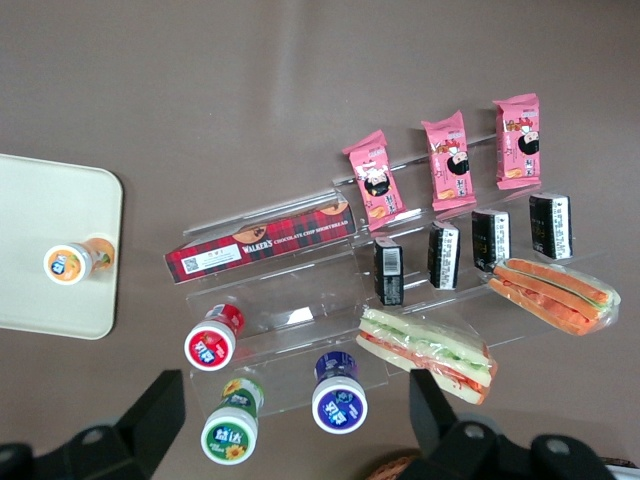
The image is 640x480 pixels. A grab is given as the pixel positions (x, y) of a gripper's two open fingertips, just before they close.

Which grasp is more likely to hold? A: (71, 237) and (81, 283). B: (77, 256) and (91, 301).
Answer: A

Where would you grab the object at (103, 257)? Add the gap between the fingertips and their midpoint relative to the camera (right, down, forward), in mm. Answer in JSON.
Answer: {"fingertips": [[69, 235], [89, 285]], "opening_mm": 74, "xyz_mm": [-341, 28, 532]}

